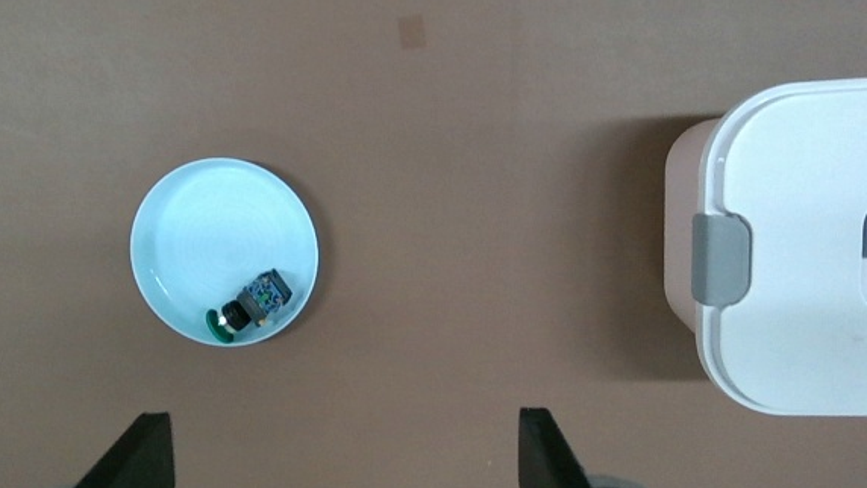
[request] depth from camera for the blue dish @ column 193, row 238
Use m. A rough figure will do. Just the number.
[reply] 0.58
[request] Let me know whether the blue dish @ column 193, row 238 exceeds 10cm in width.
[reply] yes
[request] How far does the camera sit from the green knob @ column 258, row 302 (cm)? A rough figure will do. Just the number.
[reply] 56
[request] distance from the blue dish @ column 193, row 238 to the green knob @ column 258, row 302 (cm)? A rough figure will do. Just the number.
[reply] 10
